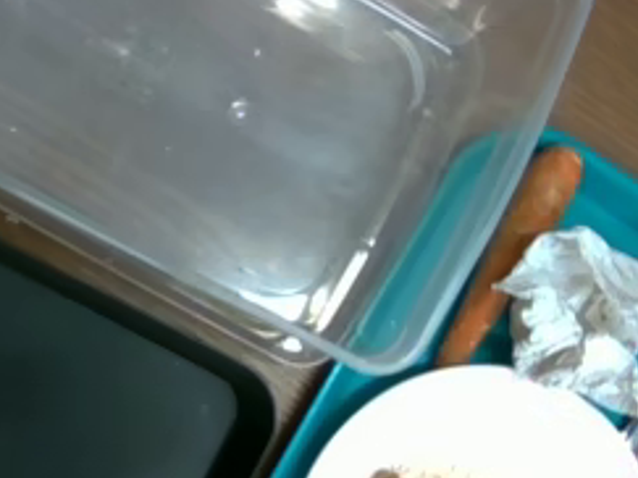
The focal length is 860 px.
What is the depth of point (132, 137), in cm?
40.4
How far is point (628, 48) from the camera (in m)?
0.439
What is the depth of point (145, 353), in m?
0.403
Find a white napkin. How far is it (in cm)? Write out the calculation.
Location: (602, 300)
Edge pixels: (568, 388), (617, 252)
Apparent span = √((617 − 568)² + (388 − 252)²) = 145 px
Actual span ≈ 6.6 cm
Distance = focal length × actual span ÷ apparent span = 860 × 6.6 ÷ 145 = 39.1 cm
